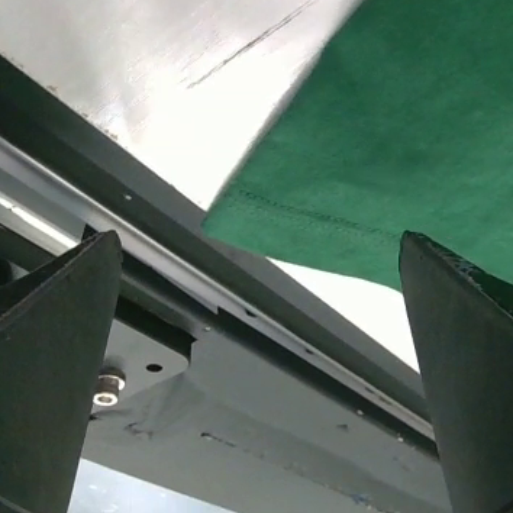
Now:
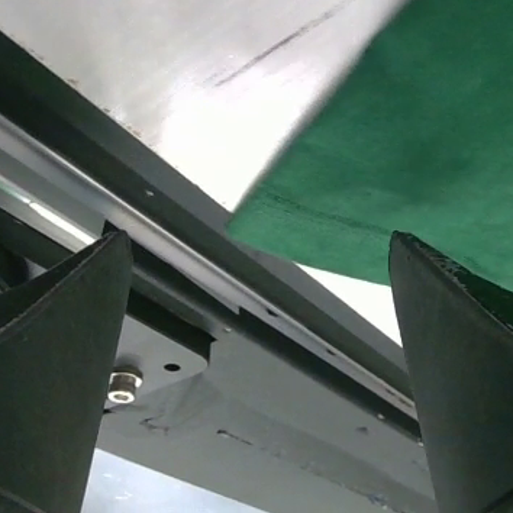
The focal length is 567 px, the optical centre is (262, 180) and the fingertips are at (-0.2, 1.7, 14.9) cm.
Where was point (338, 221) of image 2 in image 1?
[307, 216]
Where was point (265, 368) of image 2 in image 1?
[246, 367]
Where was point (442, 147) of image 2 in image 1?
[399, 141]
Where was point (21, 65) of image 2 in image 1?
[1, 74]
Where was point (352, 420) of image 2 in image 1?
[333, 418]
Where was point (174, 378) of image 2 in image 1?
[157, 379]
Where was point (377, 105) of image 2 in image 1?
[337, 102]
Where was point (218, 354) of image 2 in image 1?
[198, 354]
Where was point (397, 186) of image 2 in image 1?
[360, 179]
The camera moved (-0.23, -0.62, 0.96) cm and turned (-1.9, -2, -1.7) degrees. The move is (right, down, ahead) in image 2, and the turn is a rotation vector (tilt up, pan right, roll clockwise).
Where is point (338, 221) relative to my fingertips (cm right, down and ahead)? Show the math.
Same point in image 1: (307, 216)
Lens distortion: small
With the camera's turn undone = (307, 216) rotated by (1.9, 2, 1.7) degrees = (326, 199)
Parallax in y = 199 - 221 = -22 px
Pixels from centre = 199 - 180 = 19 px
Depth = (focal length * move down - pixels from centre * move ahead) / parallax = (567 * (-0.62) - 19 * 0.96) / (-22) = (-351.54 - 18.24) / (-22) = -369.78 / (-22) = 16.8 cm
Right of the camera = (x - centre x) * depth / focal length = (338 - 262) * 16.8 / 567 = 2.3 cm
Down from the camera = (y - centre y) * depth / focal length = (221 - 180) * 16.8 / 567 = 1.2 cm
Offset = (right, down, depth) - fingertips = (2.3, 1.2, 16.8) - (-0.2, 1.7, 14.9) = (2.5, -0.5, 1.9) cm
Between the fingers? no
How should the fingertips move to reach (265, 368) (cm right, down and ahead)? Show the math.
Same point in image 1: (246, 367)
Lens distortion: small
With the camera's turn undone = (246, 367) rotated by (1.9, 2, 1.7) degrees = (261, 346)
Parallax in y = 346 - 368 = -22 px
Pixels from centre = 346 - 180 = 166 px
Depth = (focal length * move down - pixels from centre * move ahead) / parallax = (567 * (-0.62) - 166 * 0.96) / (-22) = (-351.54 - 159.36) / (-22) = -510.9 / (-22) = 23.2 cm
Right of the camera = (x - centre x) * depth / focal length = (265 - 262) * 23.2 / 567 = 0.1 cm
Down from the camera = (y - centre y) * depth / focal length = (368 - 180) * 23.2 / 567 = 7.7 cm
Offset = (right, down, depth) - fingertips = (0.1, 7.7, 23.2) - (-0.2, 1.7, 14.9) = (0.3, 6.0, 8.3) cm
Between the fingers? no
